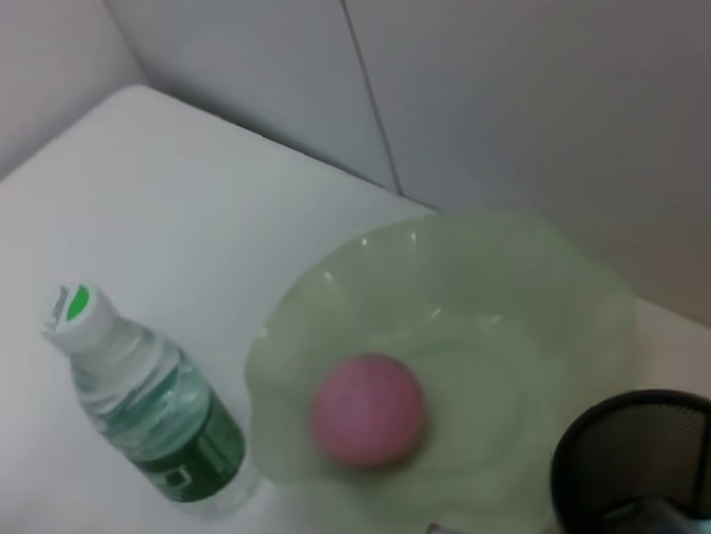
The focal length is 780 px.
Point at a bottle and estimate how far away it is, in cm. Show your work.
Location: (146, 397)
Edges: (108, 440), (189, 359)
Span in the image = √((189 − 108)² + (440 − 359)²) = 115 px
Real span ≈ 5.7 cm
Distance = focal length × real span / span in the image = 780 × 5.7 / 115 = 38.7 cm
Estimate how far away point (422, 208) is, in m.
0.572
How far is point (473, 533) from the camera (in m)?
0.372
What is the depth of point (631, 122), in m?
0.375
